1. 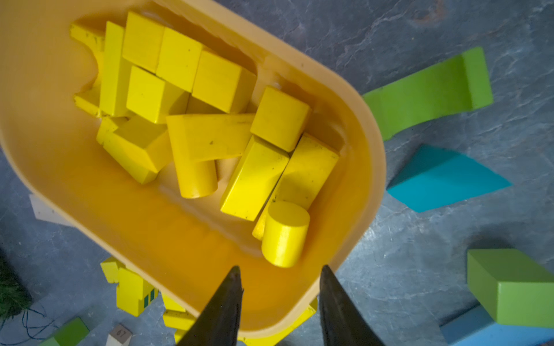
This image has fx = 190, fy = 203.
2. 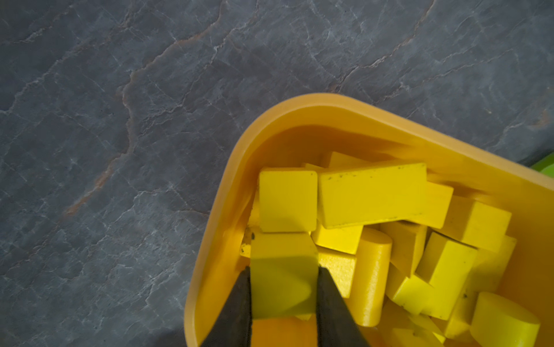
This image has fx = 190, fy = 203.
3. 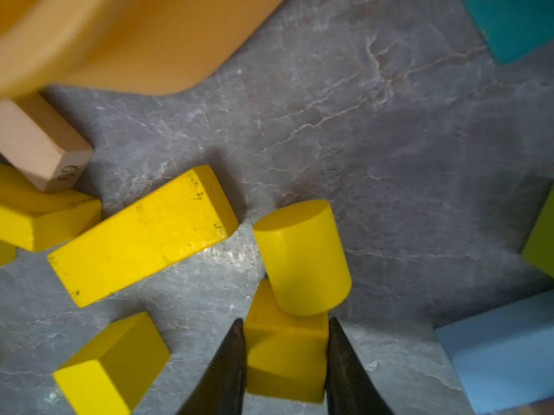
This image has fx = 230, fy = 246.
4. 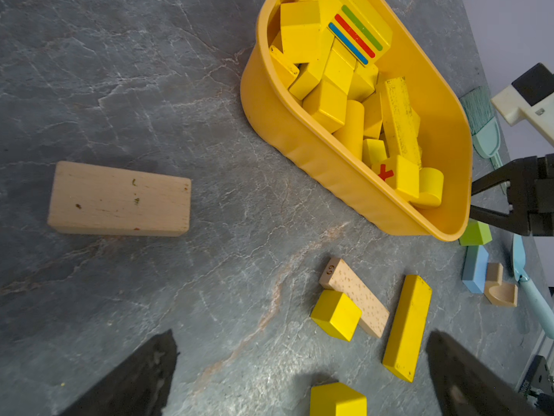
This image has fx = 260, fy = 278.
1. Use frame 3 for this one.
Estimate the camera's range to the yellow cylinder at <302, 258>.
7.6 cm
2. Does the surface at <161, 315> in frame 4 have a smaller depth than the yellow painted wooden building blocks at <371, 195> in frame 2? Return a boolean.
False
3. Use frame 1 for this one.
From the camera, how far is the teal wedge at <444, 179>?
11.4 cm
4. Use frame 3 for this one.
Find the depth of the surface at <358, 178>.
9.4 cm
